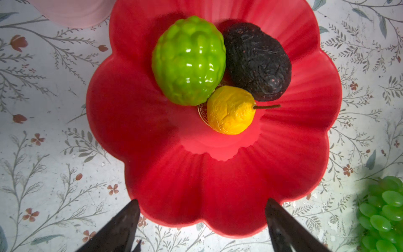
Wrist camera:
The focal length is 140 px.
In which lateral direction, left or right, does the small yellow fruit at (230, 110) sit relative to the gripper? right
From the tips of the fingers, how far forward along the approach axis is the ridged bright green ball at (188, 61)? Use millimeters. around 56 mm
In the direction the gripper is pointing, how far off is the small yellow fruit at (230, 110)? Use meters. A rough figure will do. around 0.07 m
